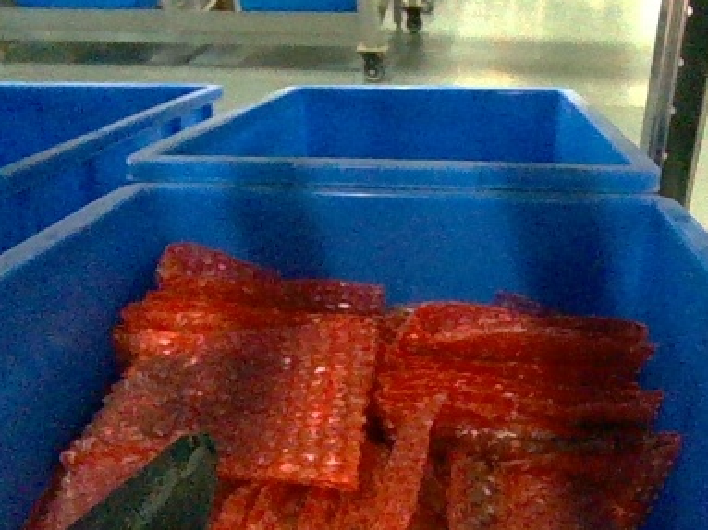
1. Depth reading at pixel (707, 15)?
Looks like 64.6 cm.
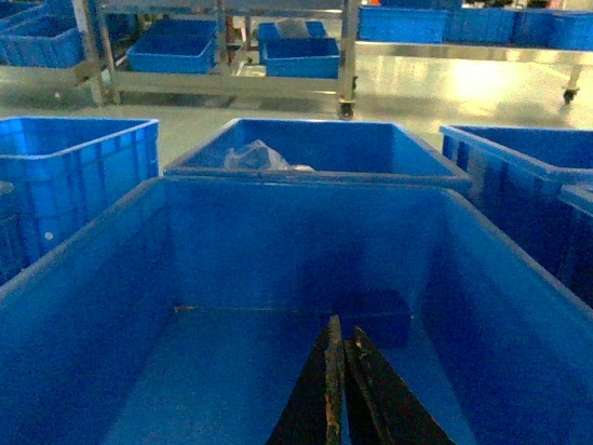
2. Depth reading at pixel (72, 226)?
Looks like 62.5 cm.
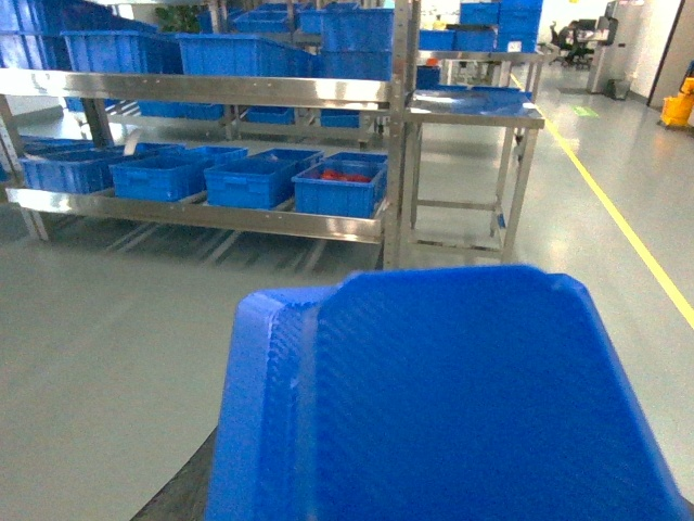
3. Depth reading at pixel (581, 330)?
Looks like 6.5 cm.
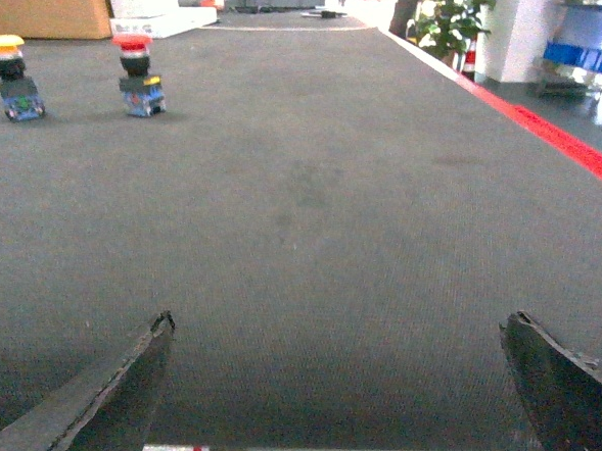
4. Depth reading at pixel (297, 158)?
Looks like 35.3 cm.
